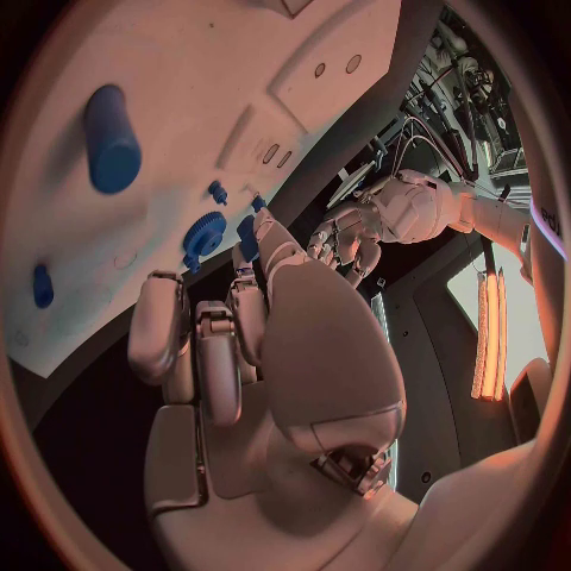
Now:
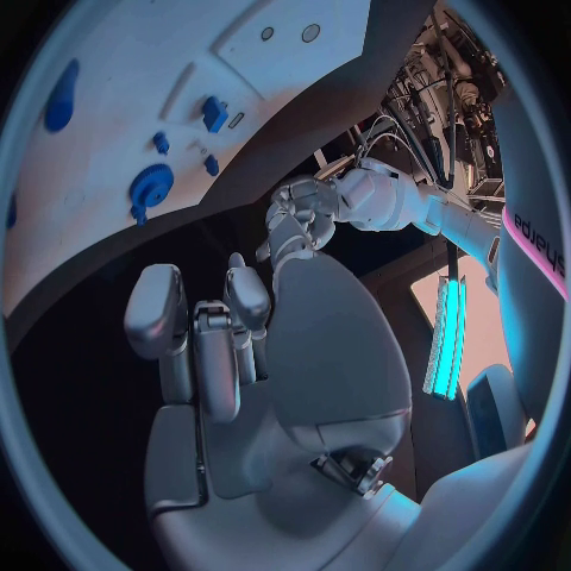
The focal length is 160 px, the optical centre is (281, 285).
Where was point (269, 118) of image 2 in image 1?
[309, 151]
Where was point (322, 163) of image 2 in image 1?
[345, 177]
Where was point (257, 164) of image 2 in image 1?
[294, 194]
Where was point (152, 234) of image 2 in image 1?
[199, 277]
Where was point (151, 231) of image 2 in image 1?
[198, 274]
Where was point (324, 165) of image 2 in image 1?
[346, 178]
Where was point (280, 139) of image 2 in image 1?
[315, 167]
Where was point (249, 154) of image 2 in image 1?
[289, 187]
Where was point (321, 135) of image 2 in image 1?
[349, 153]
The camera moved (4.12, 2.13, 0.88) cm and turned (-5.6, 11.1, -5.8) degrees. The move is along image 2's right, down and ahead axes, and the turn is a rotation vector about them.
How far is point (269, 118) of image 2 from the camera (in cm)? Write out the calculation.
In image 1: (309, 151)
Lens distortion: too large to triangulate
Estimated depth ≈ 20.0 cm
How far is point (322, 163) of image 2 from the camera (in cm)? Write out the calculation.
In image 1: (345, 177)
Lens distortion: too large to triangulate
Estimated depth ≈ 135.3 cm
